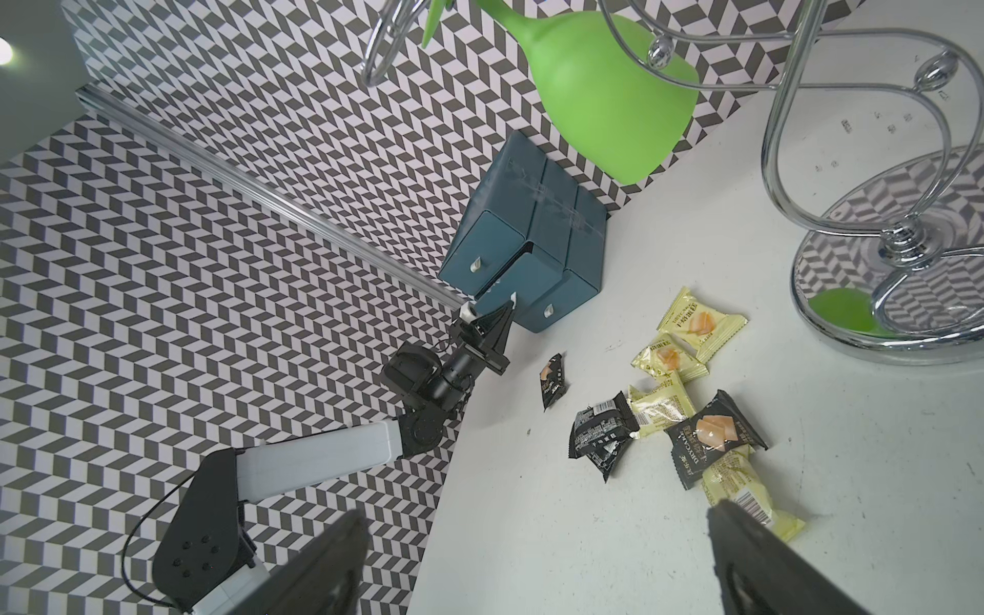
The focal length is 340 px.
Q1. Tool tip moves 0.34 m along its heading. Still short of the black cookie packet @ <606, 424> afterwards?
A1. No

Q2. need to line the fingers up with the black cookie packet @ <606, 424>, which way, left or right?
A2. Right

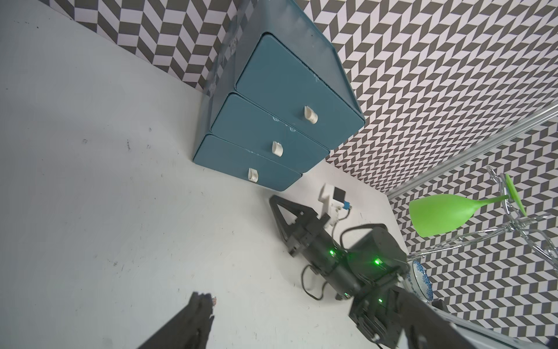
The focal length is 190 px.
Q3. Tool tip moves 0.1 m along its heading. Still short of the teal drawer chest @ <280, 112> afterwards?
A3. Yes

Q4. need to line the fingers up with the teal drawer chest @ <280, 112>, which way, left or right?
A4. Left

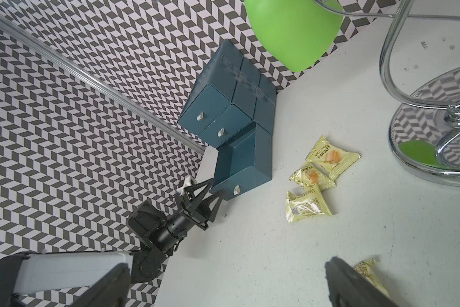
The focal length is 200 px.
Q5. Tool tip moves 0.4 m along its heading. Still short of the pale yellow cookie packet @ <308, 176> afterwards?
A5. No

Q6. need to line the fingers up with the pale yellow cookie packet @ <308, 176>, which way, left or right?
A6. Right

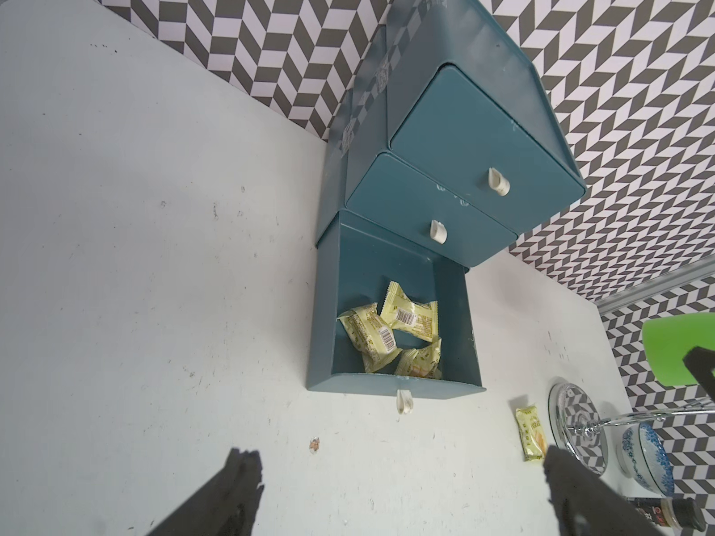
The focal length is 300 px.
Q7. Tool tip moves 0.2 m along its heading. Still short of the bottom drawer @ <363, 255> afterwards?
A7. Yes

Q8. need to line the fingers up with the bottom drawer @ <363, 255>, which way, left or right?
A8. Left

